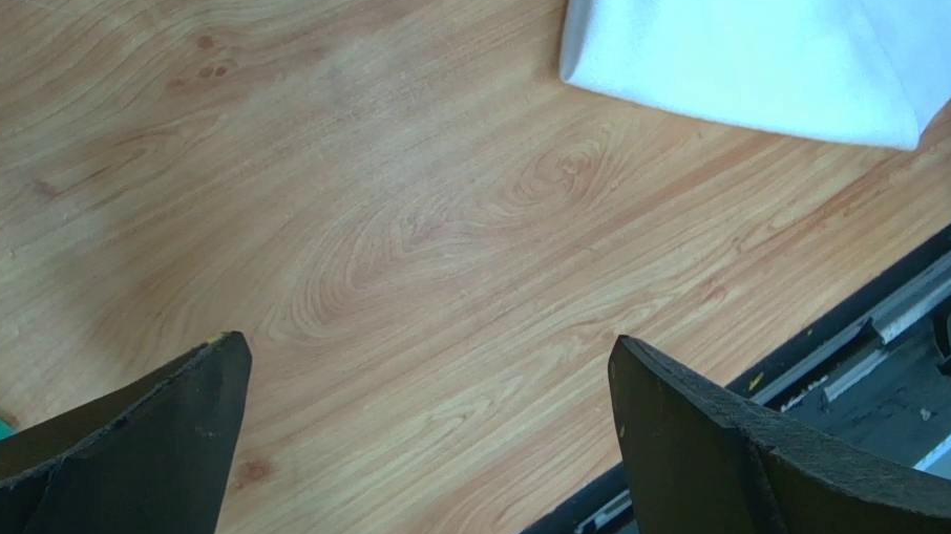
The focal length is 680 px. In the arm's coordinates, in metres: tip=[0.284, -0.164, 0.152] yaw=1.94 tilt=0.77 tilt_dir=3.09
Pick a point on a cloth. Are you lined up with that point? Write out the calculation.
Cloth: pixel (793, 7)
Where the gripper would land if it went straight down: (302, 251)
Gap right in the image ≈ 0.258 m
Gap up in the image ≈ 0.116 m
Image right, in the arm's axes = (cos(yaw), sin(yaw)) = (cos(1.94), sin(1.94)) = (-0.361, 0.933)
Image up, in the arm's axes = (-sin(yaw), cos(yaw)) = (-0.933, -0.361)
Move = gap right × image right + gap up × image up = 0.258 × (-0.361, 0.933) + 0.116 × (-0.933, -0.361) = (-0.201, 0.199) m
Goal = tip + move = (0.284, -0.164) + (-0.201, 0.199) = (0.083, 0.035) m
Distance to move = √((-0.201)² + 0.199²) = 0.283 m
Lined up (within 0.02 m)? 0.283 ≥ 0.02, so no
